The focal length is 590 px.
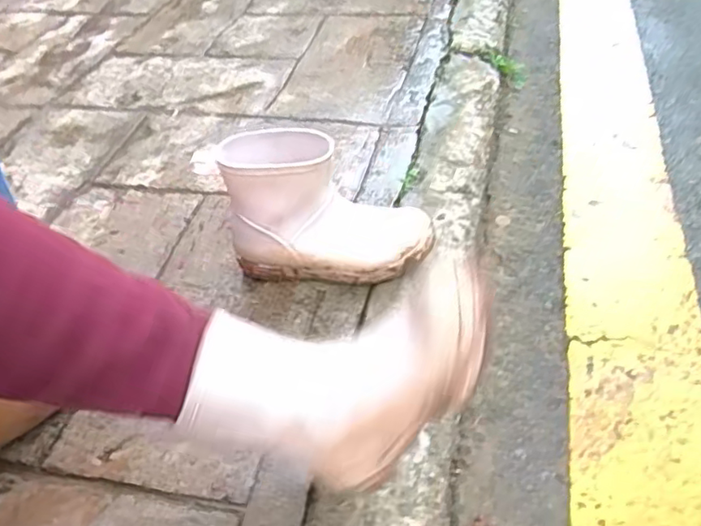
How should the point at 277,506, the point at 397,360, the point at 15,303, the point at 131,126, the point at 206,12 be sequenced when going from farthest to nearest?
the point at 206,12
the point at 131,126
the point at 277,506
the point at 397,360
the point at 15,303

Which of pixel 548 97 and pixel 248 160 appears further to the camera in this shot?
pixel 548 97

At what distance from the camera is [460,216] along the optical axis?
30.90 inches

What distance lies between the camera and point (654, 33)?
1.29 m

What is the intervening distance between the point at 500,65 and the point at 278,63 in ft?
1.42

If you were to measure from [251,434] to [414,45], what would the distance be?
93.9 centimetres

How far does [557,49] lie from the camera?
1.27 m

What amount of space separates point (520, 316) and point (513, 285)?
0.05m

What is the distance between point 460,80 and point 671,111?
0.38 meters

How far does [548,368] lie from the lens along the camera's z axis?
2.215ft

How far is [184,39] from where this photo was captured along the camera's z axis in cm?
131.1

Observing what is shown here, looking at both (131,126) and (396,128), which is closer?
(396,128)

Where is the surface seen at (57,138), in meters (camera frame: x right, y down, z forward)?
(-0.507, -0.215, 1.017)

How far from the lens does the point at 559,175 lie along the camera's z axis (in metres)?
0.93

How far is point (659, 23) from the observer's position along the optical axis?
1327 mm

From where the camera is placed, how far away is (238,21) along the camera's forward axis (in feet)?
4.46

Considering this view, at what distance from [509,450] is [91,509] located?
0.40 metres

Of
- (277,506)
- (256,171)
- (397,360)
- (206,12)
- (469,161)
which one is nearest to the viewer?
(397,360)

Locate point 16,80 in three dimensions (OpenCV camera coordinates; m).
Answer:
(-0.695, -0.379, 1.226)

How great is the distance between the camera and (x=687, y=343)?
0.68 metres

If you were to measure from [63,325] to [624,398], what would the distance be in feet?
1.85

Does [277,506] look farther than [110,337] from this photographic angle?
Yes

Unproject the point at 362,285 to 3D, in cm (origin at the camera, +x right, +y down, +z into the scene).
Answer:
(1.4, 2.6, 68.1)
